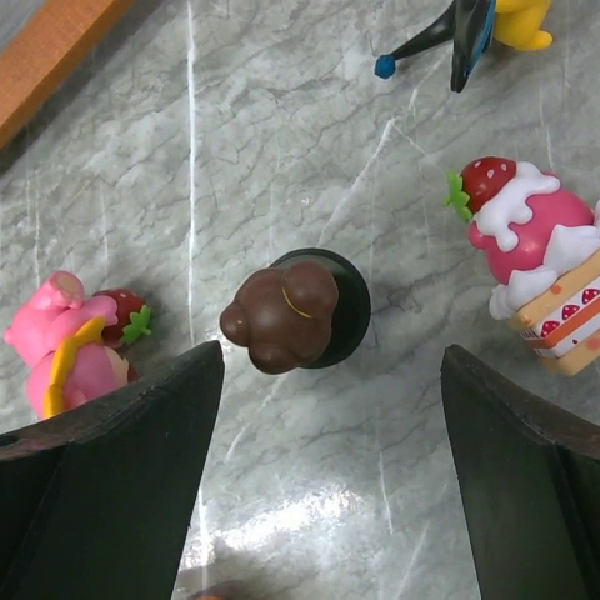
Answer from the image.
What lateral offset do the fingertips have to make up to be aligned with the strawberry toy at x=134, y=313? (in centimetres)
Centering the tool tip on the strawberry toy at x=134, y=313 calls for a sideways translation of 7.8cm to the left.
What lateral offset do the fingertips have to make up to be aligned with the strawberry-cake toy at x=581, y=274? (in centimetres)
Centering the tool tip on the strawberry-cake toy at x=581, y=274 calls for a sideways translation of 7.3cm to the right.
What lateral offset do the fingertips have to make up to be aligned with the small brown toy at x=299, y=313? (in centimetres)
Centering the tool tip on the small brown toy at x=299, y=313 calls for a sideways translation of 0.8cm to the left.
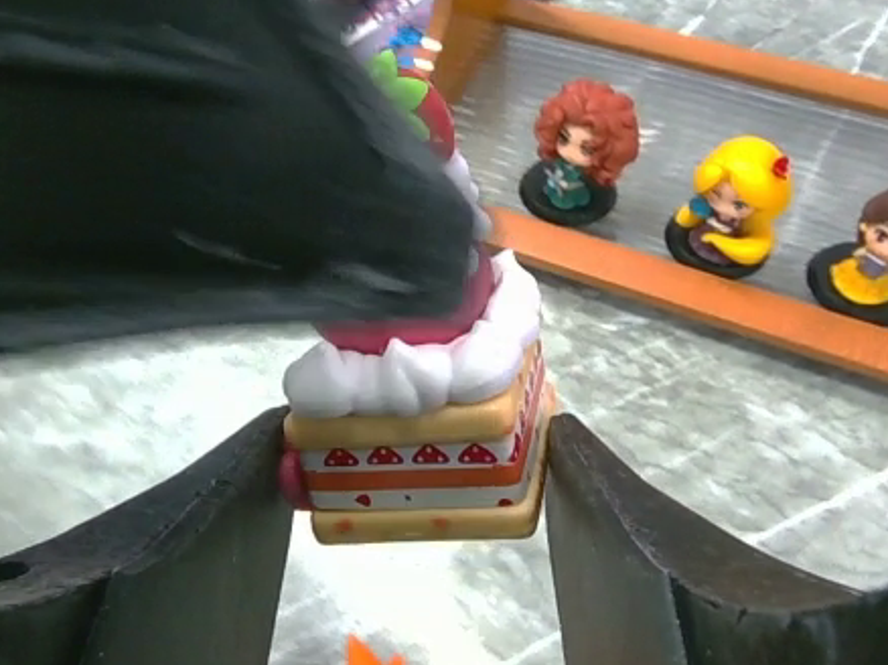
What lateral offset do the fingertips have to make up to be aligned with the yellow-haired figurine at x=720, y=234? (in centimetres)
Centering the tool tip on the yellow-haired figurine at x=720, y=234 calls for a sideways translation of 12.2cm to the right.
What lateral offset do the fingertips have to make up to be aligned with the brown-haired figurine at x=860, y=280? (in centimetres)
Centering the tool tip on the brown-haired figurine at x=860, y=280 calls for a sideways translation of 17.9cm to the right.
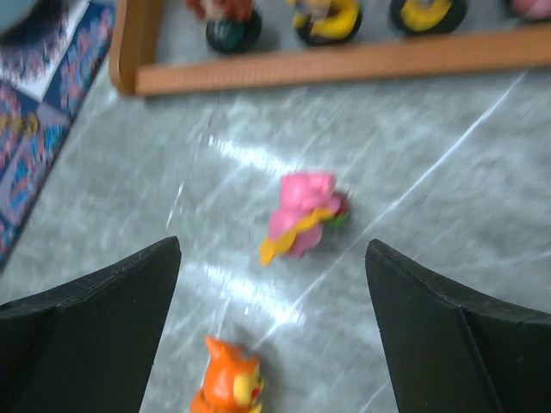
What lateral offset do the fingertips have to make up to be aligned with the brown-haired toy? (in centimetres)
Centering the tool tip on the brown-haired toy calls for a sideways translation of 2.9cm to the left.
